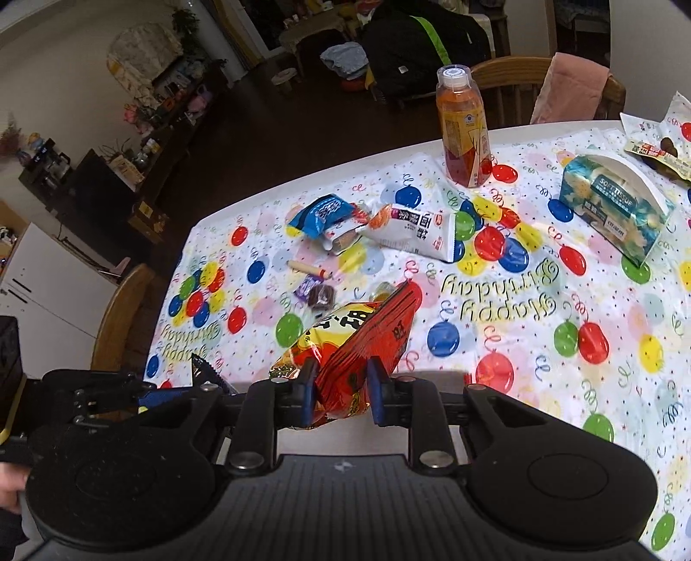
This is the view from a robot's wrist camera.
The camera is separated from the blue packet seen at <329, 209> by 0.45 m.
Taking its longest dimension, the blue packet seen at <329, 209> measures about 0.08 m.
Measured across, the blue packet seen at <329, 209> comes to 0.04 m.
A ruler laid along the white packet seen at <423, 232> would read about 0.11 m.
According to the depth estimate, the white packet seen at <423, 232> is 0.41 m from the camera.
